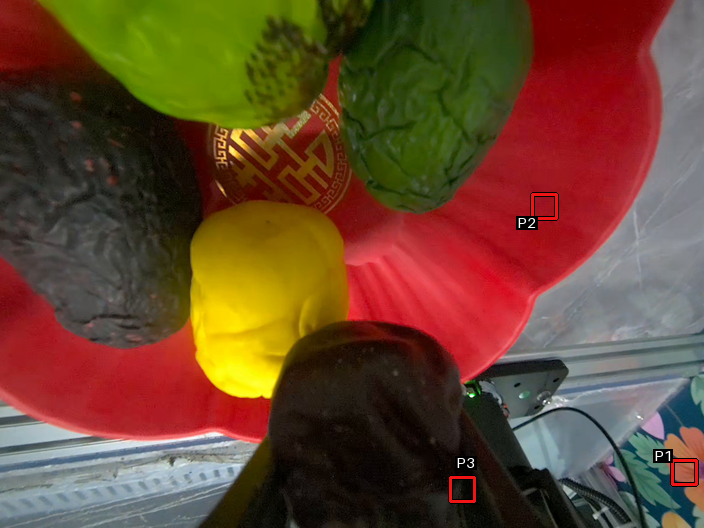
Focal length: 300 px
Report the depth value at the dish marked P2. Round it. The depth is 0.12 m.
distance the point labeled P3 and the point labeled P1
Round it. Around 0.55 m, point to point.
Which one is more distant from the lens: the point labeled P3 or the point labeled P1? The point labeled P1 is deeper.
